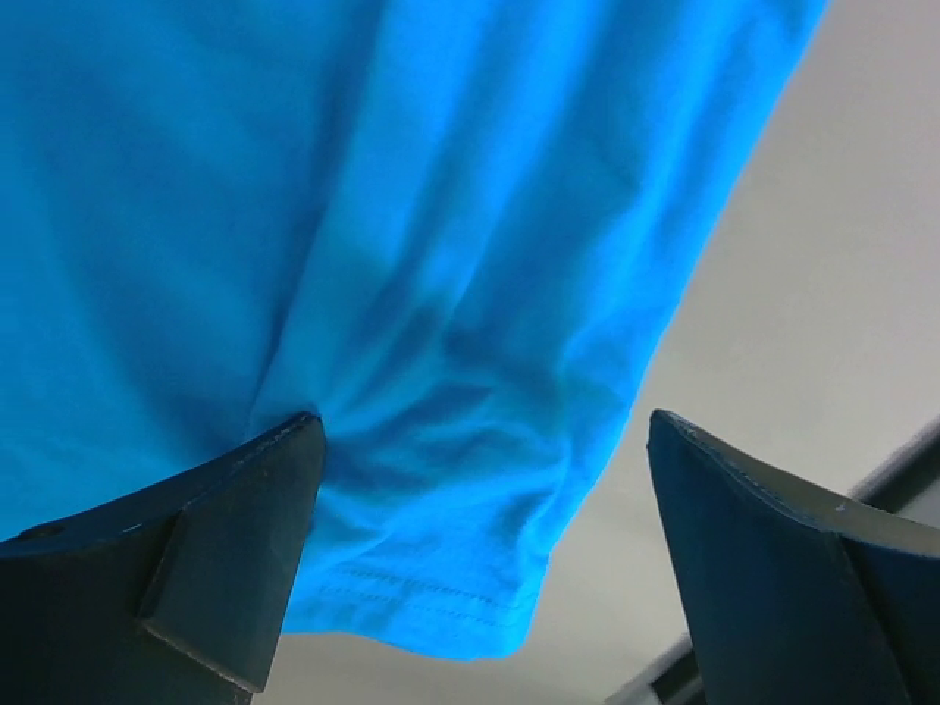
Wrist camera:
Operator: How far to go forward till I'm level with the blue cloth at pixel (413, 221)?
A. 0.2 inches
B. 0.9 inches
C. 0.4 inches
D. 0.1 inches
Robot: B. 0.9 inches
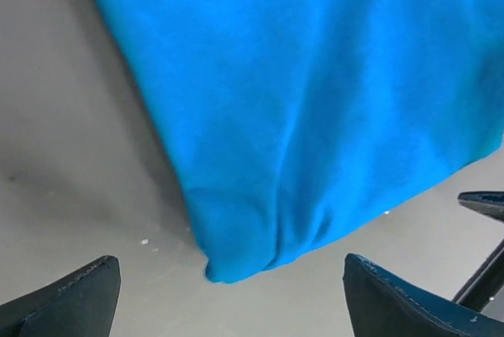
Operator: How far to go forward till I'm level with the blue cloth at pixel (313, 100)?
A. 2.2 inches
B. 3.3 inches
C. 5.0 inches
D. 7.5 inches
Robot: A. 2.2 inches
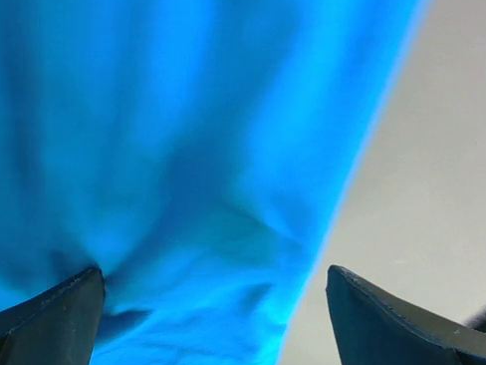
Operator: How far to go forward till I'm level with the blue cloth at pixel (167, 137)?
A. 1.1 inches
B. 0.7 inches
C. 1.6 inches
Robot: B. 0.7 inches
